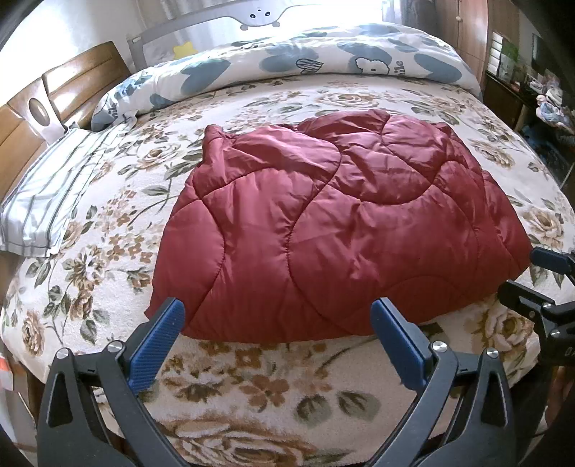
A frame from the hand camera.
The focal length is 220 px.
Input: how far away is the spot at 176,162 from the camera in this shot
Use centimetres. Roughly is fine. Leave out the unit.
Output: 46
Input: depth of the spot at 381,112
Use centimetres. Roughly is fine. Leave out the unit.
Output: 28
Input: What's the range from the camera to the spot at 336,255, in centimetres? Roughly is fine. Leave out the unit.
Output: 17
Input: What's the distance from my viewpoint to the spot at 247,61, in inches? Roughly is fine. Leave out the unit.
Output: 25
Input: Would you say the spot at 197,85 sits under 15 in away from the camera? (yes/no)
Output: no
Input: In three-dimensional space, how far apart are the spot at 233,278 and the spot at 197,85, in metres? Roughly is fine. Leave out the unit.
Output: 0.86
